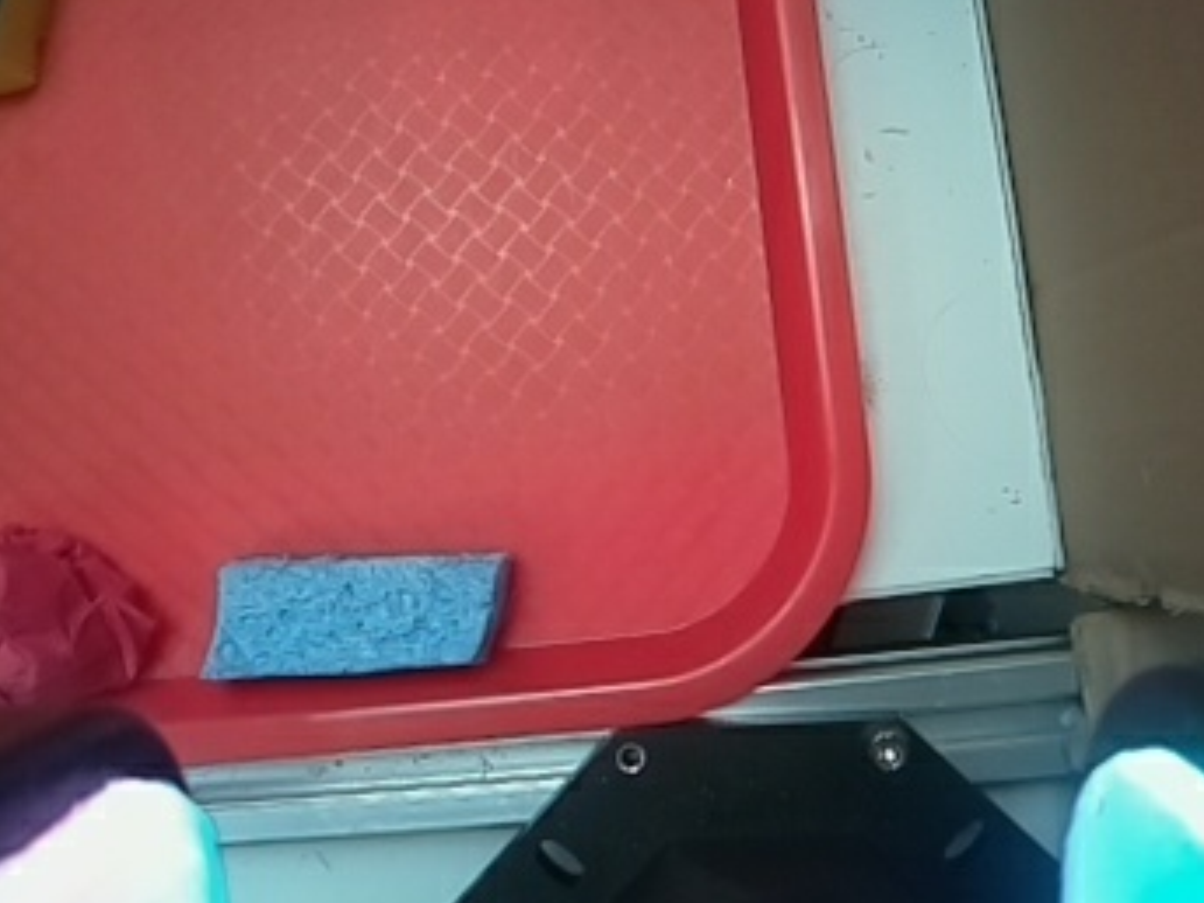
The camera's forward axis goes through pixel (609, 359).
- Estimate the camera-relative 3D coordinates of the blue sponge. Units: centimetres. Axes: x right, y down, z forward.
= (-7.5, 6.1, 27.7)
